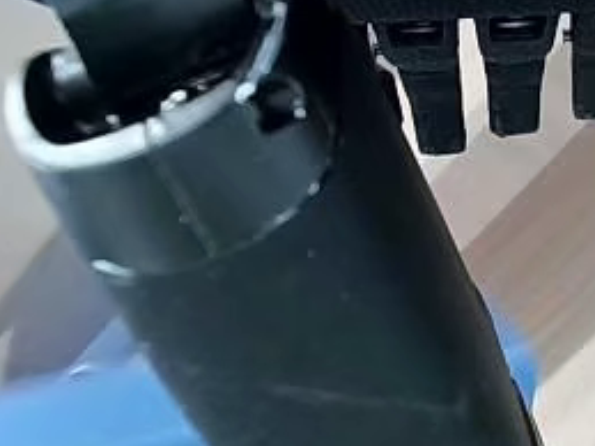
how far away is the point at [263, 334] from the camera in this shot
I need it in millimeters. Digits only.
71

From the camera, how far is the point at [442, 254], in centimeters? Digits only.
7.8

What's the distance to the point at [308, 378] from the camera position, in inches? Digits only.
2.9

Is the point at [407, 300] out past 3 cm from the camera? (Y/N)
Y

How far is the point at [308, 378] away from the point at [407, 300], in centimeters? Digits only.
1.3

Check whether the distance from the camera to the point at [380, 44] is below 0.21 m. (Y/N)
Y

